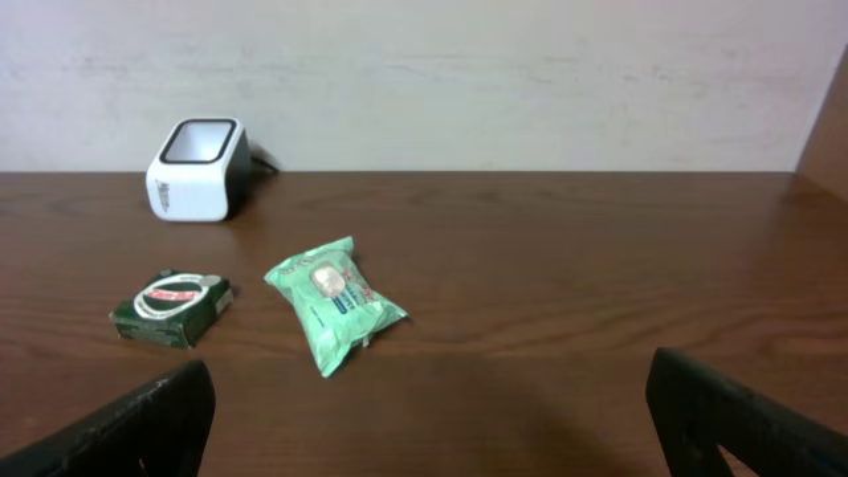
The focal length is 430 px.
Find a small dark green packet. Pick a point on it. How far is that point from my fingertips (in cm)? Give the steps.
Where the fingertips would meet: pixel (419, 394), depth ≈ 9.5 cm
Small dark green packet: pixel (175, 309), depth ≈ 32.2 cm
Forward = object depth − fingertip depth = 32.2 − 9.5 = 22.7 cm
Right of the fingertips ≈ -18.4 cm
Down from the fingertips ≈ 2.0 cm
Distance = √(forward² + right² + down²) = √(22.7² + (-18.4)² + 2.0²) = 29.3 cm
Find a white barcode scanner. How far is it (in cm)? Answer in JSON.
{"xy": [199, 172], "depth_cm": 46.0}
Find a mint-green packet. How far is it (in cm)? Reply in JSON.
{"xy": [342, 310], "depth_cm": 31.4}
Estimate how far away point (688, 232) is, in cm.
47.2
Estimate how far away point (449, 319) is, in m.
0.349
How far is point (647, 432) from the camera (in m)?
0.263
